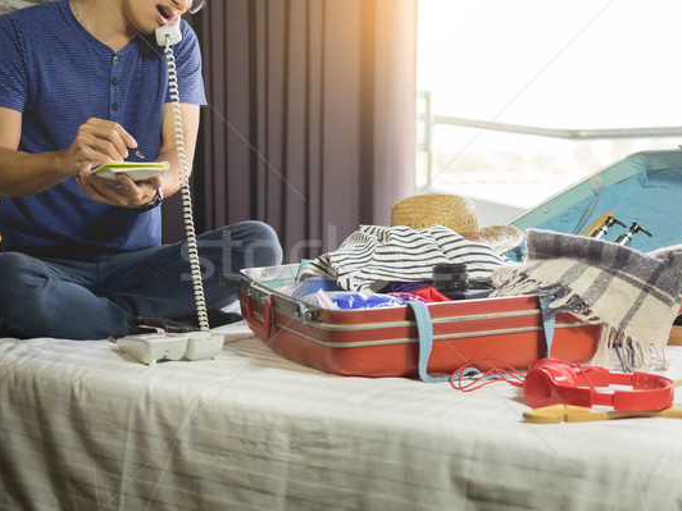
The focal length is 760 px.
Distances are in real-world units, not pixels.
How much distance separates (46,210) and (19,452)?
671 millimetres

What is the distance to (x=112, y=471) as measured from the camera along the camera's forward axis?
0.94m

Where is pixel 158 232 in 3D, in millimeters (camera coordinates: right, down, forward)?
(-410, -52, 1711)

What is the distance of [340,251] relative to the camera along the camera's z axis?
128cm

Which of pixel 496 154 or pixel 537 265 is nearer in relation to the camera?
pixel 537 265

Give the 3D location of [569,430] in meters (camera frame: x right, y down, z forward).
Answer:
(0.22, 0.17, 0.72)

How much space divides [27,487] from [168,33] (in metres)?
0.74

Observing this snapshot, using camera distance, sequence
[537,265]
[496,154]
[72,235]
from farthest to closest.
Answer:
[496,154] > [72,235] > [537,265]

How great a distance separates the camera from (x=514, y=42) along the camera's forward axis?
481cm

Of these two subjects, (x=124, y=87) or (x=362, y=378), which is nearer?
(x=362, y=378)

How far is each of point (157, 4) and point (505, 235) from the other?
84 centimetres

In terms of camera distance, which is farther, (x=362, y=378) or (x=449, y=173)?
(x=449, y=173)

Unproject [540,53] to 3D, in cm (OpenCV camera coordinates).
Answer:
(125, -127, 472)

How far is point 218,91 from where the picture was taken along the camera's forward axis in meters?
2.95

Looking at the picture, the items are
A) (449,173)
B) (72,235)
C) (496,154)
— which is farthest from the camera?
(496,154)

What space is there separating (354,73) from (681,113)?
342 cm

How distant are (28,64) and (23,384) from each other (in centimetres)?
73

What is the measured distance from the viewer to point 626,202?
5.82 ft

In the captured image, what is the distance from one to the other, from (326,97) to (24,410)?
182 cm

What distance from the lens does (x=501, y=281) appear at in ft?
3.63

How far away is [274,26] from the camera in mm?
2750

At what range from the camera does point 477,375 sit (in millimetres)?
960

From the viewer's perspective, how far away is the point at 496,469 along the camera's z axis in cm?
71
